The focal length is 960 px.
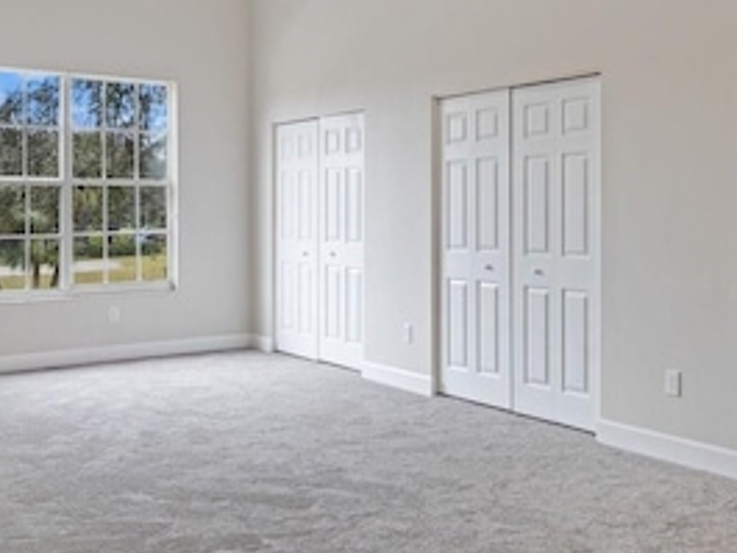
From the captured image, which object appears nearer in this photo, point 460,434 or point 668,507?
point 668,507

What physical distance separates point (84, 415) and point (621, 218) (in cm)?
341

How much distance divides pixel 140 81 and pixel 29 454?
3.93m

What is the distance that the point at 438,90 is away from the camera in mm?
6167

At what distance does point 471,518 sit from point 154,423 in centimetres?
248

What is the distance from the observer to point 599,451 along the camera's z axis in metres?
4.86

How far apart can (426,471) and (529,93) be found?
2308 mm

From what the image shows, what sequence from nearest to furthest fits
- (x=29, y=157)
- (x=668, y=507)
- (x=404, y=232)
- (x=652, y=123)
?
(x=668, y=507) → (x=652, y=123) → (x=404, y=232) → (x=29, y=157)

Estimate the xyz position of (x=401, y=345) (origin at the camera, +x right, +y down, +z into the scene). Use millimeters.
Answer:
(248, 476, 6657)

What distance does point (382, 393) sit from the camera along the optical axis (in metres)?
6.49

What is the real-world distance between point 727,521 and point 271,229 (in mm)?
5323

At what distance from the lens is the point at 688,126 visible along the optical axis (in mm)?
4512

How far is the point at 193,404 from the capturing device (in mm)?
6250

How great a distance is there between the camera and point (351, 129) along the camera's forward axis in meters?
7.22

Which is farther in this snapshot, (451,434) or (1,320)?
(1,320)

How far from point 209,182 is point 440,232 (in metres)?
2.87

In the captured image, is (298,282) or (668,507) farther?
(298,282)

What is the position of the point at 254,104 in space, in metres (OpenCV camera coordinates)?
(-0.99, -1.54, 8.54)

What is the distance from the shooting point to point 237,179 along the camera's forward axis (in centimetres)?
857

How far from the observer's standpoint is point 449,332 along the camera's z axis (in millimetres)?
6277

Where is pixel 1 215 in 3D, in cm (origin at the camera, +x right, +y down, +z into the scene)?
(-280, -48, 766)

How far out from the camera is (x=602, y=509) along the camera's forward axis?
3954 mm

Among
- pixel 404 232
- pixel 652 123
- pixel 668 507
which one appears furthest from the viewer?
pixel 404 232
